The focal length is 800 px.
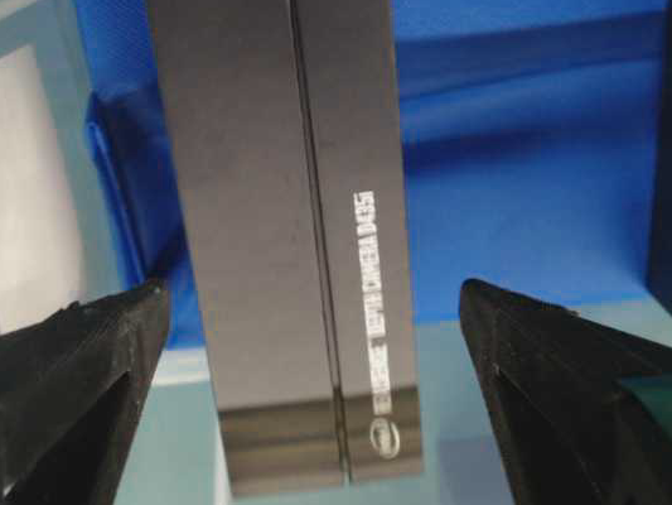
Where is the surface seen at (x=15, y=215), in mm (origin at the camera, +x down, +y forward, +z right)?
(-9, 184, -74)

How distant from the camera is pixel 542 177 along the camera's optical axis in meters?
0.29

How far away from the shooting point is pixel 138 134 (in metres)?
0.26

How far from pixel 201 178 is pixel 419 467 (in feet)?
0.33

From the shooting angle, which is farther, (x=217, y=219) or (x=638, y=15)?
(x=638, y=15)

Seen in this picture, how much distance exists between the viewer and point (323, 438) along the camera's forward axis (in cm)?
21.2

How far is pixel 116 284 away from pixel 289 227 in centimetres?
10.1

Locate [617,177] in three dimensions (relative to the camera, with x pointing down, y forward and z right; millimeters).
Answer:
(-27, 288, 99)

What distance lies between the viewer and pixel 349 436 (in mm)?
212

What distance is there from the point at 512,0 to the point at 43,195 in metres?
0.16

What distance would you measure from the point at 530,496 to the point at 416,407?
0.08m

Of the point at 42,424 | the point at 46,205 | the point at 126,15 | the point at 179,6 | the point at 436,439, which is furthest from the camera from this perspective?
the point at 436,439

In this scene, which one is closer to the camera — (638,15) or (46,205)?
(46,205)

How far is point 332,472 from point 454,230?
0.359ft

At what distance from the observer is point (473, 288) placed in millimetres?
155

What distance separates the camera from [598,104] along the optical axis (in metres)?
0.28

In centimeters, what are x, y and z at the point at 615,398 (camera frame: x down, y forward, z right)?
(1.8, 10.0, 3.5)

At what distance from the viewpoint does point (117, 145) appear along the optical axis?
26.0 cm

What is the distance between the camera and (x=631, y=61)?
0.27 m

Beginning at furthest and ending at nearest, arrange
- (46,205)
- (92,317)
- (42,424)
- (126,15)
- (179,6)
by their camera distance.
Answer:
(126,15) > (46,205) > (179,6) > (92,317) > (42,424)

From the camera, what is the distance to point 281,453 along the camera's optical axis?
0.696ft

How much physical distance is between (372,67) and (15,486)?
0.12m
